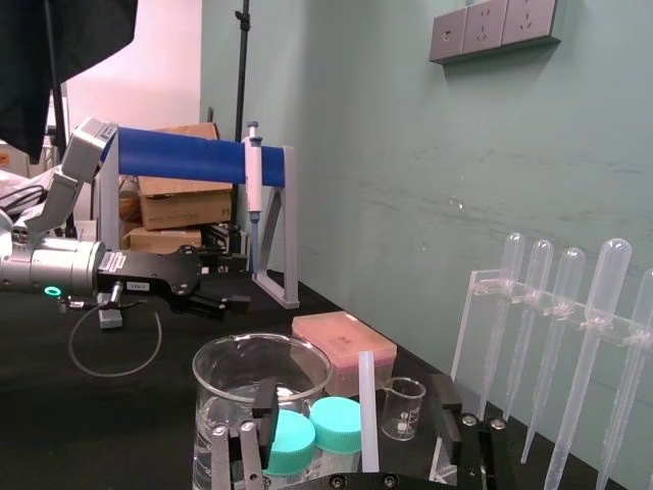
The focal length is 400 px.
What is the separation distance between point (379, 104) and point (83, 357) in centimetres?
87.8

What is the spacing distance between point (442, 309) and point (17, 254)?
30.03 inches

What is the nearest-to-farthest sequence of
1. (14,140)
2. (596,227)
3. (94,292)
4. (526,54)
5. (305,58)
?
(94,292)
(596,227)
(526,54)
(14,140)
(305,58)

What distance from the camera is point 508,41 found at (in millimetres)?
687

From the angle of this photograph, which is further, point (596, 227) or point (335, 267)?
point (335, 267)

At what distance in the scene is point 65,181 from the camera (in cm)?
32.9

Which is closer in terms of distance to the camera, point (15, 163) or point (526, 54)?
point (526, 54)

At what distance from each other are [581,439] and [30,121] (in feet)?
4.69

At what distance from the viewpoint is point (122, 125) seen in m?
2.38

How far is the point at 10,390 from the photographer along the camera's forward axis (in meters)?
0.40

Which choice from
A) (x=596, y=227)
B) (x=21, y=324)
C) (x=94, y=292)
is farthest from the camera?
(x=596, y=227)

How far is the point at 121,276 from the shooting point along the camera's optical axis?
38.9 cm

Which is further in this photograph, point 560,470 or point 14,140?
point 14,140

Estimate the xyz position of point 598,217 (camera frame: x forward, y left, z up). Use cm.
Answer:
(61.5, -41.4, 5.2)

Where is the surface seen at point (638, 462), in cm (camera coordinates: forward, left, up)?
(58.3, -44.9, -30.9)

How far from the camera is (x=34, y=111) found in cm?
106.3

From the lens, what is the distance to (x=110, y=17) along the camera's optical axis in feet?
3.56

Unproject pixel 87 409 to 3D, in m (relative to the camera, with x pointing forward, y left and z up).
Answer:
(0.382, 0.234, -0.152)

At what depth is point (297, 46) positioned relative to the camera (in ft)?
4.63

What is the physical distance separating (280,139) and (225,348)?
1352 millimetres

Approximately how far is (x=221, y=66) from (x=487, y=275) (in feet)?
7.34

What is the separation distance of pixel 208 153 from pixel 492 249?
54.7cm

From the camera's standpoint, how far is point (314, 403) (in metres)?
0.23
